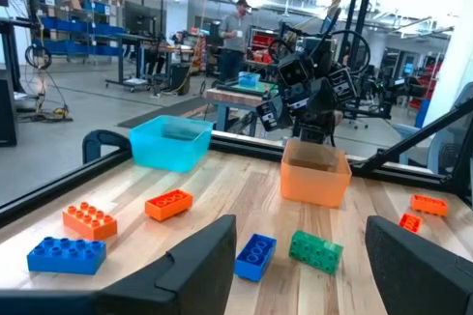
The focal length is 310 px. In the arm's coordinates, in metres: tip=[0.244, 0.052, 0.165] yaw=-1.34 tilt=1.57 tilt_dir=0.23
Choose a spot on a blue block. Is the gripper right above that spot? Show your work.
Blue block: pixel (62, 255)
Going straight down, the gripper lands: below the picture
Offset right in the picture: about -0.213 m
Offset up in the picture: about 0.175 m
Picture right, in the arm's axes = (cos(yaw), sin(yaw)) = (cos(-1.34), sin(-1.34)) = (0.229, -0.973)
Picture up, in the arm's axes = (-sin(yaw), cos(yaw)) = (0.973, 0.229)
Move = offset right * picture right + offset up * picture up = -0.213 * (0.229, -0.973) + 0.175 * (0.973, 0.229) = (0.121, 0.247) m
New position = tip + move = (0.244, 0.052) + (0.121, 0.247) = (0.365, 0.299) m
Length of the move = sqrt(0.121^2 + 0.247^2) = 0.275 m
Lined up (within 0.02 m)? 0.275 >= 0.02, so no
